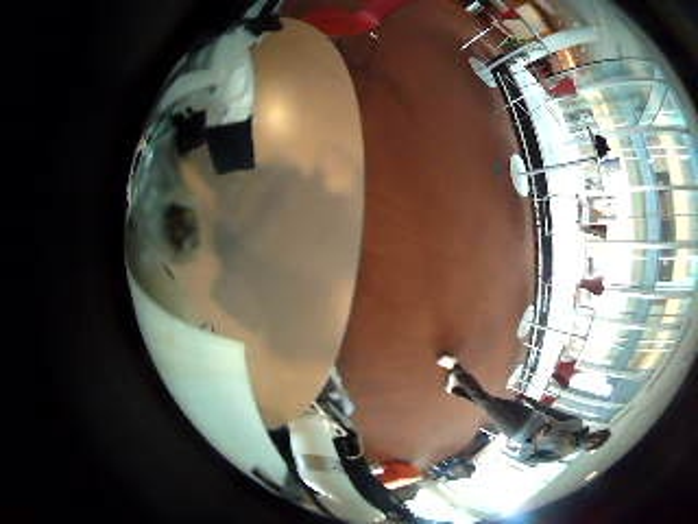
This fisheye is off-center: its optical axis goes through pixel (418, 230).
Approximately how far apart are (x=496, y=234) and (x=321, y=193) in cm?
166.3

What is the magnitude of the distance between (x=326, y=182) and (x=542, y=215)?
2673mm

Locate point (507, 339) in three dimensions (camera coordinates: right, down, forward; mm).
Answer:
(1195, 1479, 1794)

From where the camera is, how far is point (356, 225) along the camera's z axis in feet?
0.61

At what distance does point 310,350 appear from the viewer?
0.491 feet

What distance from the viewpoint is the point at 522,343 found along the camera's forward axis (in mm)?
2140

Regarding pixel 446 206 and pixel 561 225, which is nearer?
pixel 446 206

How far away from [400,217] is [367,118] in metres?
0.64

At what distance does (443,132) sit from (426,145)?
253mm

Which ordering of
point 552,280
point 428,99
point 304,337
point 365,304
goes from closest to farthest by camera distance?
point 304,337 < point 365,304 < point 428,99 < point 552,280

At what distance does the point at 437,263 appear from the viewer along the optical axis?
1151mm

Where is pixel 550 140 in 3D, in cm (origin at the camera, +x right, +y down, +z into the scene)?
(187.3, -128.1, 172.7)

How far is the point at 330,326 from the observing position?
0.542 ft

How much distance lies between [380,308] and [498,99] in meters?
2.94

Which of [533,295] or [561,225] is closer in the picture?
[561,225]

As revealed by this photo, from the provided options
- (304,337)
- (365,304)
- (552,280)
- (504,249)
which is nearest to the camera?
(304,337)

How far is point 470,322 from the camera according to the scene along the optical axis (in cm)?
136.0

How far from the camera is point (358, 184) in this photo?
187 mm

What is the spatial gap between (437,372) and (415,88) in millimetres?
2375

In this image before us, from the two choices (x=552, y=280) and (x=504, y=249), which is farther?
(x=552, y=280)

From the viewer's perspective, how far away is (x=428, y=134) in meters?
1.09

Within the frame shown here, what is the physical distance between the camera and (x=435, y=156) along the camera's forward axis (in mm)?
1128

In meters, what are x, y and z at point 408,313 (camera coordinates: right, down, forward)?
(-0.069, 0.553, 1.023)
